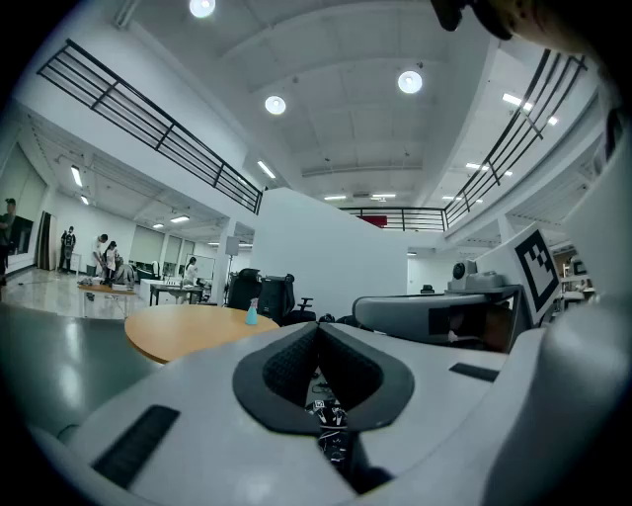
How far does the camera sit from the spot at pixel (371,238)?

315.5cm

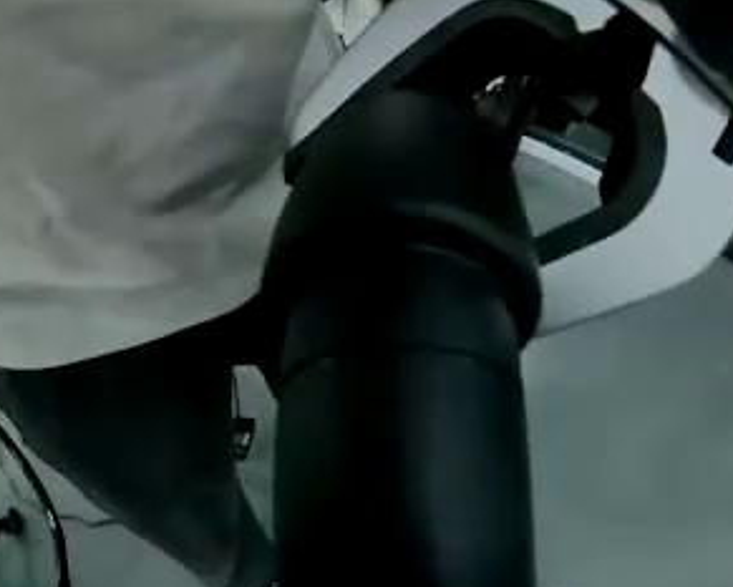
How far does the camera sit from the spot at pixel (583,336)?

125.6cm

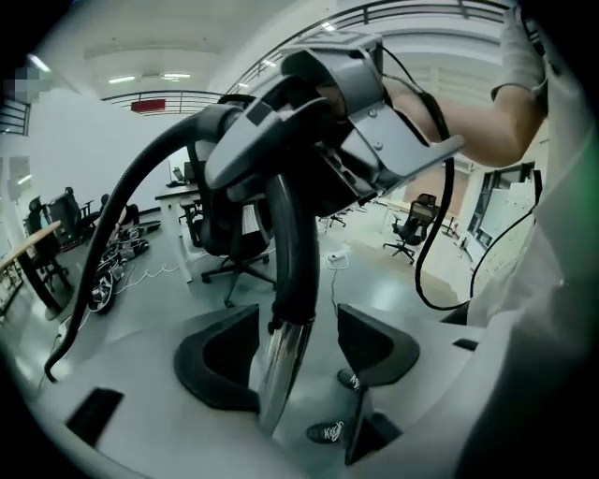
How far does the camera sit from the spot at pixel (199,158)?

47.5cm

